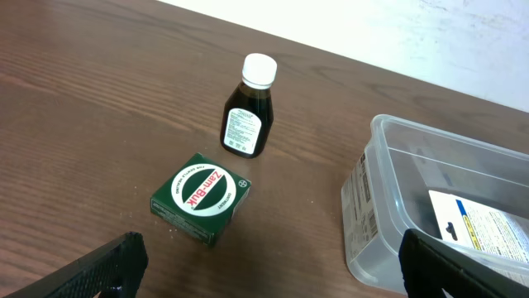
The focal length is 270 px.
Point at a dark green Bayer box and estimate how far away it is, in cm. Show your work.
Location: (197, 201)
Opposite edges: (180, 228), (217, 164)
Size in pixels = sqrt((217 - 180)^2 + (228 - 164)^2) = 74 px
Physical size ≈ 6.6 cm
Depth = focal length * physical size / size in pixels = 270 * 6.6 / 74 = 24.1 cm
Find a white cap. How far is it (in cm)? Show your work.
Location: (259, 69)
Opposite edges: (243, 68), (274, 74)
Size in pixels = sqrt((274 - 243)^2 + (74 - 68)^2) = 32 px
Physical size ≈ 2.8 cm
Depth = focal length * physical size / size in pixels = 270 * 2.8 / 32 = 23.6 cm
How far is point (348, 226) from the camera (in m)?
0.26
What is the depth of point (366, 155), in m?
0.24
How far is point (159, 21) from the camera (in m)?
0.49
